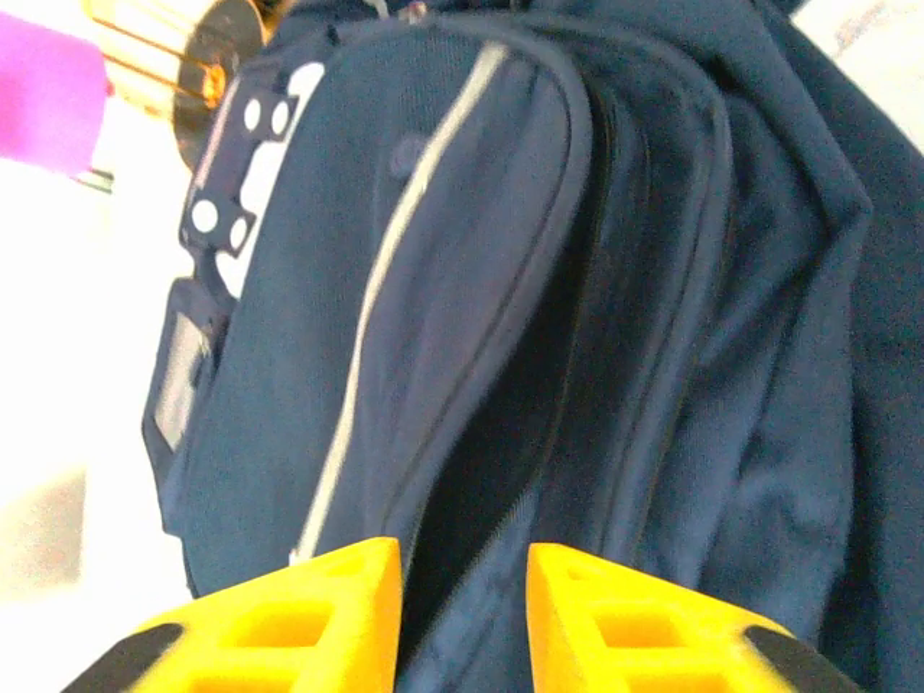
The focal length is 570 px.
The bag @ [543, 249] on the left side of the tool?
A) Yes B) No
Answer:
B
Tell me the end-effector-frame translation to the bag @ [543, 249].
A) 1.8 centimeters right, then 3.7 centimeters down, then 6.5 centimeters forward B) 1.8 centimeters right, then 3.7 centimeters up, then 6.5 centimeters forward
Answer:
B
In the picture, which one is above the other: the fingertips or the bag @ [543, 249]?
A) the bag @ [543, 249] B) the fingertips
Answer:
A
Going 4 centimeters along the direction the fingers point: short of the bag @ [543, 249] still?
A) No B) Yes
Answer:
B
